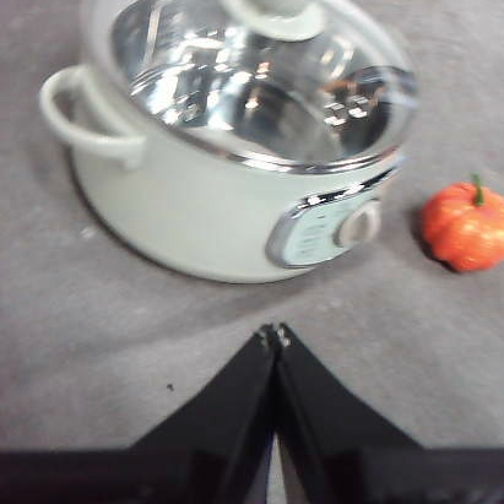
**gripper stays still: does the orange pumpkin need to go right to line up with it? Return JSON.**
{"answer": false}

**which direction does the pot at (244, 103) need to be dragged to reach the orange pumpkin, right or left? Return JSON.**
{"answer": "right"}

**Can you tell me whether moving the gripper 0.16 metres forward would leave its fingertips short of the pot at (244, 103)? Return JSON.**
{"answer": true}

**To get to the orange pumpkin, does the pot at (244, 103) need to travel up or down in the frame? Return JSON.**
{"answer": "down"}

